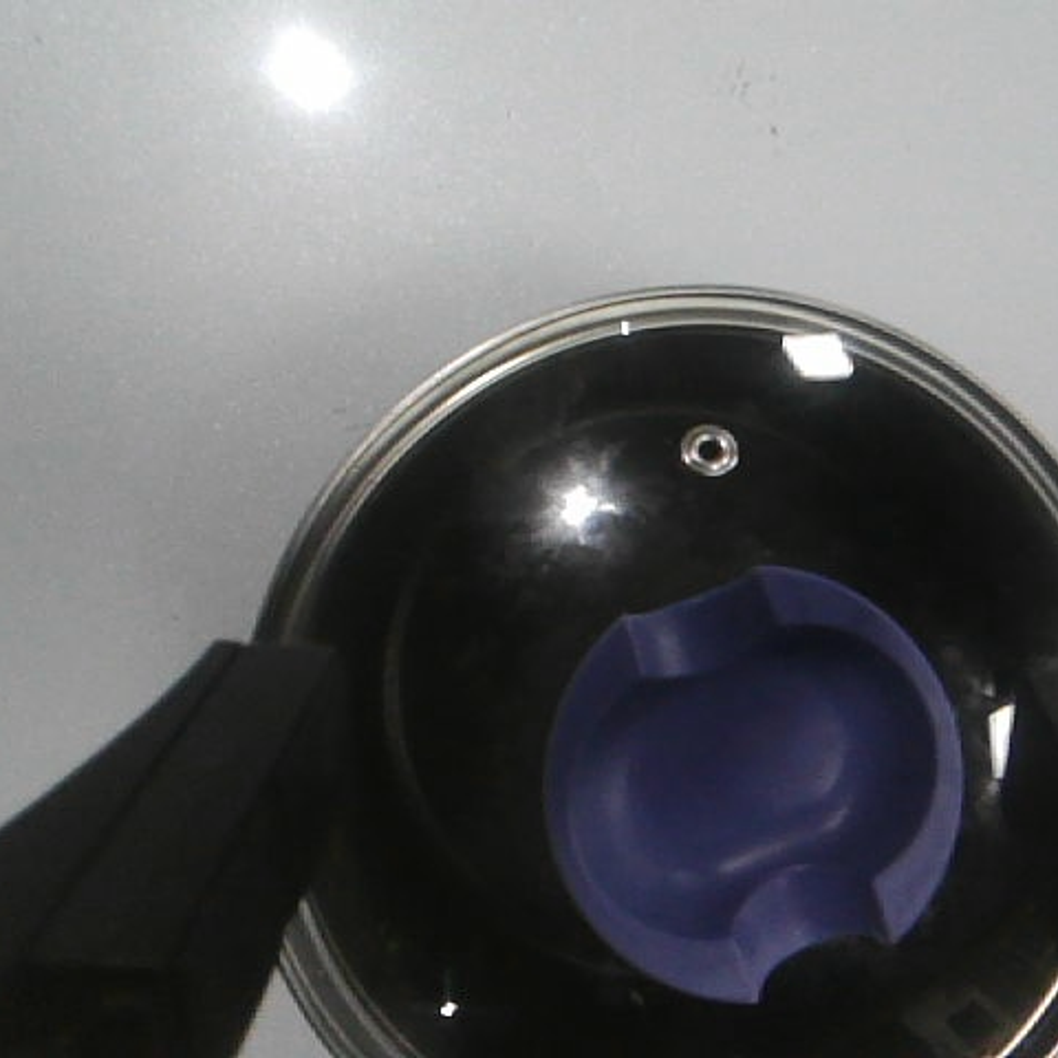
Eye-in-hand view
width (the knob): 6.1 cm
